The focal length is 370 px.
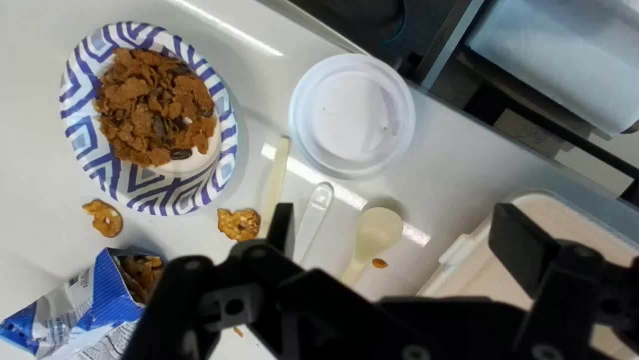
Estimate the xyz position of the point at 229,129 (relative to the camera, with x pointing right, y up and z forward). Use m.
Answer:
(-0.068, 0.038, 0.270)

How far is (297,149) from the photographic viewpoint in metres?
0.296

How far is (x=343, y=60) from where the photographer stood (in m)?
0.265

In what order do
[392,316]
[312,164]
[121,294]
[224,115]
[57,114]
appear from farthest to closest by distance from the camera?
1. [57,114]
2. [121,294]
3. [312,164]
4. [224,115]
5. [392,316]

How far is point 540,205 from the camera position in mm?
255

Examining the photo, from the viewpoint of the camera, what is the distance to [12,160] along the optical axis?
37.0 centimetres

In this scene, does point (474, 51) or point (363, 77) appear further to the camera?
point (474, 51)

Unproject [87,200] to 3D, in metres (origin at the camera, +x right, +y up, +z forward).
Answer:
(-0.235, -0.019, 0.366)

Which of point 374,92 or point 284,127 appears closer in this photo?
point 374,92

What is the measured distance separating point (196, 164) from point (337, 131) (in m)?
0.130

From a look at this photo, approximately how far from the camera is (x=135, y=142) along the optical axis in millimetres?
314

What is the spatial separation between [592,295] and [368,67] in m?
0.210

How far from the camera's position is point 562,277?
0.095 meters

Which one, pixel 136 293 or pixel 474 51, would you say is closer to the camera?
pixel 136 293

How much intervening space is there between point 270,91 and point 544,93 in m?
0.424

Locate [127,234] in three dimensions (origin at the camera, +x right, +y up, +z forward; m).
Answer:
(-0.196, -0.053, 0.368)

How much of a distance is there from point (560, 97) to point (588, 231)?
33.8 cm

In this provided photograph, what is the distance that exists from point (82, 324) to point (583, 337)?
40.0 centimetres

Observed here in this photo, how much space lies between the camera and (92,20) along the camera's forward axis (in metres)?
0.302

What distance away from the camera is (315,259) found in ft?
1.092

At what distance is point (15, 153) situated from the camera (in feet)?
1.202

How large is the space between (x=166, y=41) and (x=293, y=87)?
0.097m

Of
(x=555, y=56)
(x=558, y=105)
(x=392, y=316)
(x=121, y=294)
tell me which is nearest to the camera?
(x=392, y=316)
